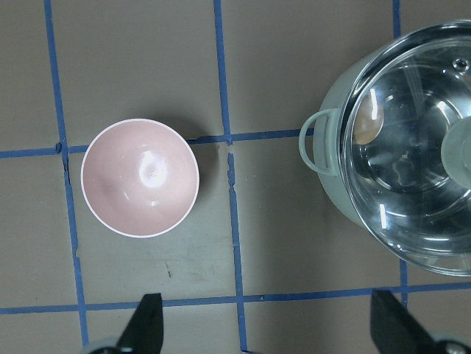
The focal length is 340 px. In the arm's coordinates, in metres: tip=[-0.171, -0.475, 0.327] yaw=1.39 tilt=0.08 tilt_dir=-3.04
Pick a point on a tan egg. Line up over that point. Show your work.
Tan egg: at (369, 122)
Where the gripper would land: (253, 209)
Gap right in the image ~ 0.147 m
Gap up in the image ~ 0.114 m
Image right, in the arm's axes = (cos(yaw), sin(yaw)) = (cos(1.39), sin(1.39)) = (0.180, 0.984)
Image up, in the arm's axes = (-sin(yaw), cos(yaw)) = (-0.984, 0.180)
Move = gap right * image right + gap up * image up = 0.147 * (0.180, 0.984) + 0.114 * (-0.984, 0.180) = (-0.086, 0.165) m
New position = tip + move = (-0.171, -0.475) + (-0.086, 0.165) = (-0.257, -0.310) m
Distance to move = sqrt((-0.086)**2 + 0.165**2) = 0.186 m
Lined up before the move (within 0.02 m)? 0.186 >= 0.02, so no
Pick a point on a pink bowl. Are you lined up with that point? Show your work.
Pink bowl: at (140, 176)
Where the gripper would land: (253, 209)
Gap right in the image ~ -0.160 m
Gap up in the image ~ 0.050 m
Image right, in the arm's axes = (cos(yaw), sin(yaw)) = (cos(1.39), sin(1.39)) = (0.180, 0.984)
Image up, in the arm's axes = (-sin(yaw), cos(yaw)) = (-0.984, 0.180)
Move = gap right * image right + gap up * image up = -0.160 * (0.180, 0.984) + 0.050 * (-0.984, 0.180) = (-0.078, -0.148) m
New position = tip + move = (-0.171, -0.475) + (-0.078, -0.148) = (-0.249, -0.623) m
Distance to move = sqrt((-0.078)**2 + (-0.148)**2) = 0.167 m
Lined up (within 0.02 m)? 0.167 >= 0.02, so no
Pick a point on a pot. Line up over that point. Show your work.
Pot: at (390, 160)
Where the gripper would land: (253, 209)
Gap right in the image ~ 0.178 m
Gap up in the image ~ 0.066 m
Image right, in the arm's axes = (cos(yaw), sin(yaw)) = (cos(1.39), sin(1.39)) = (0.180, 0.984)
Image up, in the arm's axes = (-sin(yaw), cos(yaw)) = (-0.984, 0.180)
Move = gap right * image right + gap up * image up = 0.178 * (0.180, 0.984) + 0.066 * (-0.984, 0.180) = (-0.033, 0.187) m
New position = tip + move = (-0.171, -0.475) + (-0.033, 0.187) = (-0.204, -0.288) m
Distance to move = sqrt((-0.033)**2 + 0.187**2) = 0.190 m
Lined up before the move (within 0.02 m)? 0.190 >= 0.02, so no
